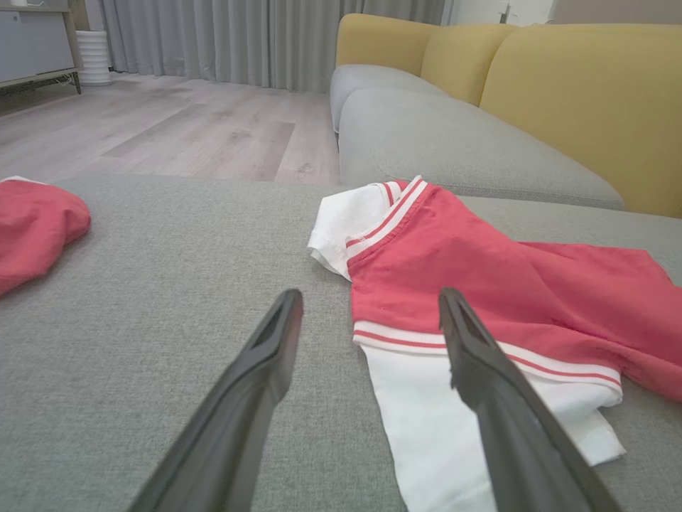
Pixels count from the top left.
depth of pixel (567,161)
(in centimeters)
77.1 cm

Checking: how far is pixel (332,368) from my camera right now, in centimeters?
19.8 cm

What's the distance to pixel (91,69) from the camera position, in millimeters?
2656 mm

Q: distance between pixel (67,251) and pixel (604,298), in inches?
15.6 in

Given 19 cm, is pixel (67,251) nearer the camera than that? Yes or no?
No

